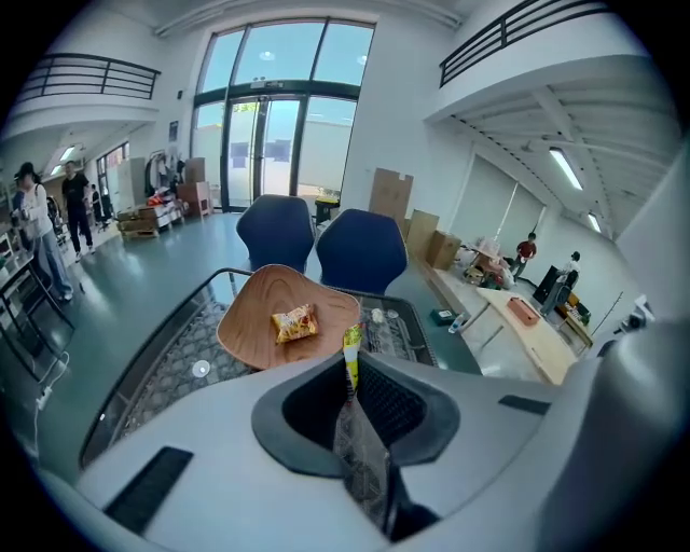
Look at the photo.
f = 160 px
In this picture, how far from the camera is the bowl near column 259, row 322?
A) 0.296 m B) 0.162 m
A
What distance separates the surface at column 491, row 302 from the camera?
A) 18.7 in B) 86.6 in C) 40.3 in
C
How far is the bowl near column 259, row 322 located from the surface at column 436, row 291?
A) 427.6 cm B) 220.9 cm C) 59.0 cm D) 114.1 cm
B
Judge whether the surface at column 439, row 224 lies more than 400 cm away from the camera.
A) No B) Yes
A
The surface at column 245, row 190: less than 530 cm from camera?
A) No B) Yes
B
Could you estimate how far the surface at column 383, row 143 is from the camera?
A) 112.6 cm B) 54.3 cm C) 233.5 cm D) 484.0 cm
C
